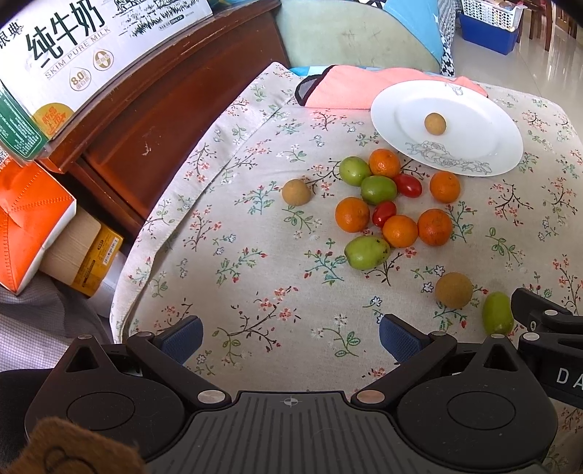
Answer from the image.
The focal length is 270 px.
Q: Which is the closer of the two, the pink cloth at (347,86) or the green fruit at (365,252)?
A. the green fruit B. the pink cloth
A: A. the green fruit
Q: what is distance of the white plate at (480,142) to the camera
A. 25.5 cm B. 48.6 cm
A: A. 25.5 cm
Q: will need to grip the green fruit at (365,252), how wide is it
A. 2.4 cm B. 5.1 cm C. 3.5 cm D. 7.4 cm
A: C. 3.5 cm
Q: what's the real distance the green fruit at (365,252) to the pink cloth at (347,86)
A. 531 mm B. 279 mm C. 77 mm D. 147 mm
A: B. 279 mm
